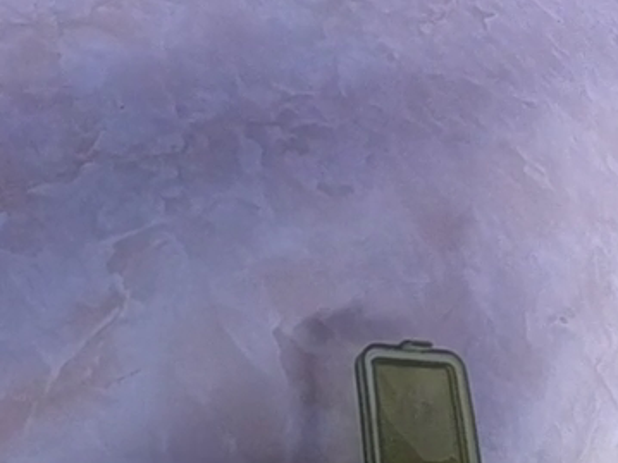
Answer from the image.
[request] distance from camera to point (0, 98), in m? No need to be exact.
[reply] I'd say 0.15 meters.
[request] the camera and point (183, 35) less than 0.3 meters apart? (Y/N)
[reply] Y
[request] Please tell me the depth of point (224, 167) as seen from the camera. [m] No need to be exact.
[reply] About 0.17 meters.
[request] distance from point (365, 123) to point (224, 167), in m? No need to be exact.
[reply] My estimate is 0.06 meters.
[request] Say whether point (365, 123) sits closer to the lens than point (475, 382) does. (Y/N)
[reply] N
